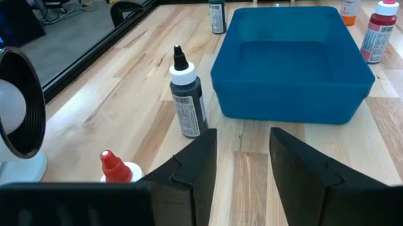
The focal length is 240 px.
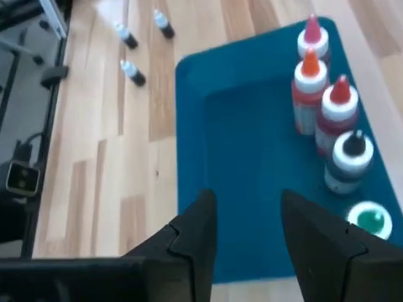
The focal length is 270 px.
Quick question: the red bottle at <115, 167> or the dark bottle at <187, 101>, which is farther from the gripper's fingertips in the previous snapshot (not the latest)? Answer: The dark bottle
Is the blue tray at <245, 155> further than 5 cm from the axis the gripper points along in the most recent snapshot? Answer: Yes
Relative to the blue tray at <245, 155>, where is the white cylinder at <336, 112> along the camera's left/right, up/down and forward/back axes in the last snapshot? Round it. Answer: Right: 6 cm; up: 4 cm; back: 12 cm
